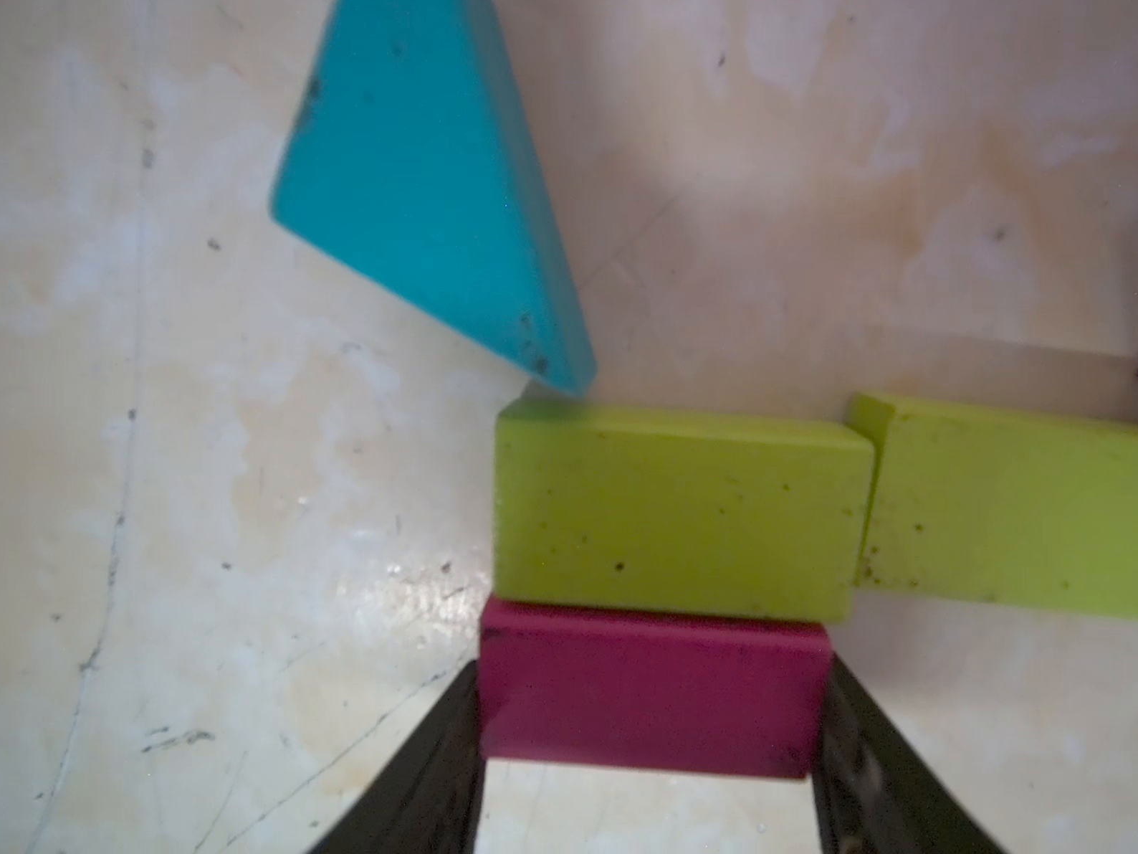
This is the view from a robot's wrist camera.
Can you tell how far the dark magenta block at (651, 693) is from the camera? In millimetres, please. 84 millimetres
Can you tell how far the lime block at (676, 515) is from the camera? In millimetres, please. 78 millimetres
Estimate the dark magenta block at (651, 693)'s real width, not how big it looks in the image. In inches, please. 1.1 inches
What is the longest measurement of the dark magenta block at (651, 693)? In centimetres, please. 6.0 centimetres
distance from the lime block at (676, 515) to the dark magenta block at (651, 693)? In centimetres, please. 3.1 centimetres
